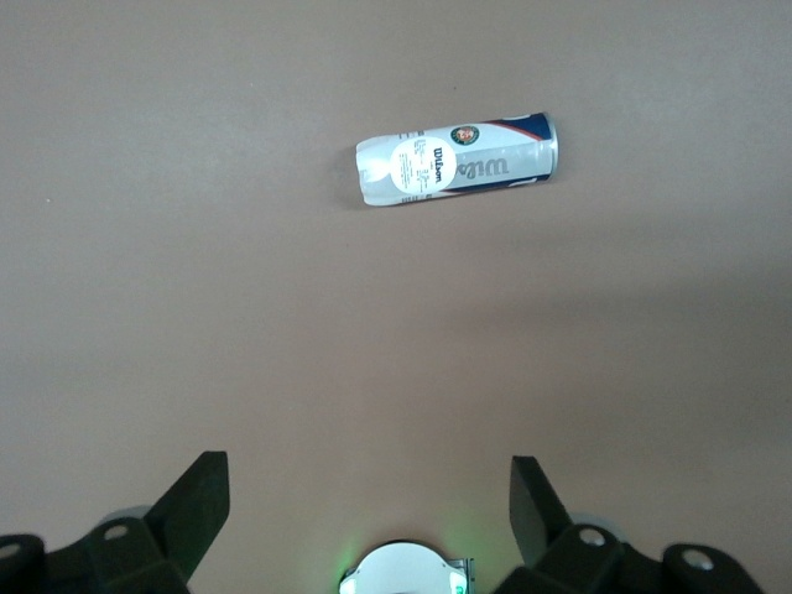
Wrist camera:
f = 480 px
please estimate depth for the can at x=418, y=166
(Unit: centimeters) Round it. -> ~50 centimeters
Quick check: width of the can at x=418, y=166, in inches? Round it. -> ~3 inches
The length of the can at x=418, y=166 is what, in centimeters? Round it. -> ~21 centimeters
